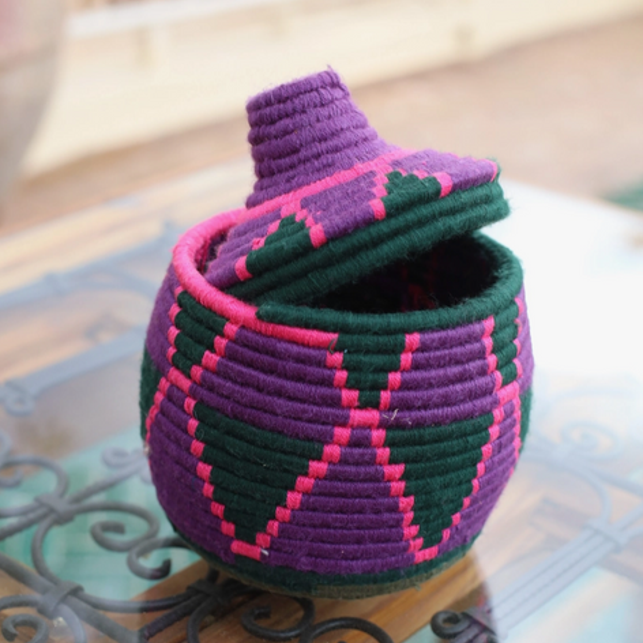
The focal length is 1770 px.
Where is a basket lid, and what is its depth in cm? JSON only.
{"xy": [339, 198], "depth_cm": 74.3}
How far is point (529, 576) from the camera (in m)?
0.87
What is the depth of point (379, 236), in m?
0.73
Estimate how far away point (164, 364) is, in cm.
79.0
